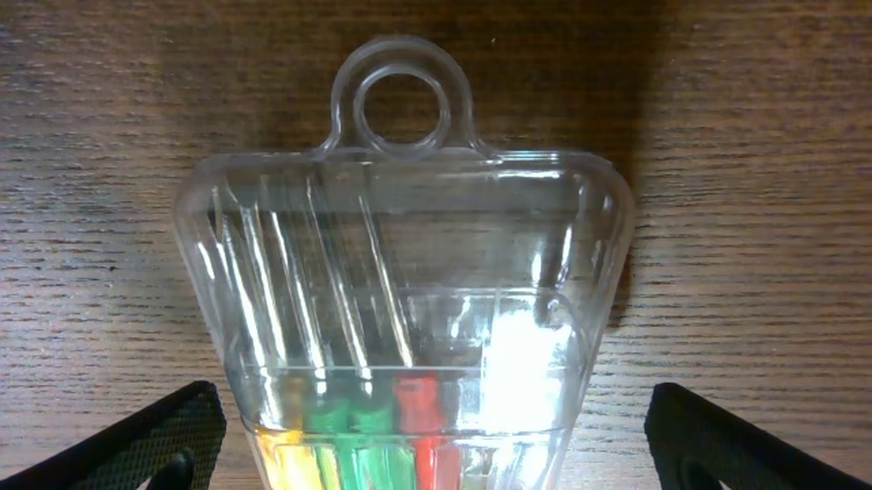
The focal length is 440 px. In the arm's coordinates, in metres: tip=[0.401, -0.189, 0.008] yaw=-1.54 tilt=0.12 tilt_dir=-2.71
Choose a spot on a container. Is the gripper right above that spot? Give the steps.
Container: pixel (403, 266)
Going straight down, the gripper lands at: (429, 376)
Offset right in the picture ≈ -0.005 m
Offset up in the picture ≈ 0.027 m
Picture right, in the arm's axes = (cos(yaw), sin(yaw)) = (cos(-1.54), sin(-1.54)) = (0.031, -1.000)
Picture up, in the arm's axes = (-sin(yaw), cos(yaw)) = (1.000, 0.031)
Move = offset right * picture right + offset up * picture up = -0.005 * (0.031, -1.000) + 0.027 * (1.000, 0.031) = (0.027, 0.006) m
New position = tip + move = (0.401, -0.189) + (0.027, 0.006) = (0.428, -0.183) m
Distance to move = sqrt(0.027^2 + 0.006^2) = 0.028 m
Lined up (within 0.02 m)? 0.028 >= 0.02, so no
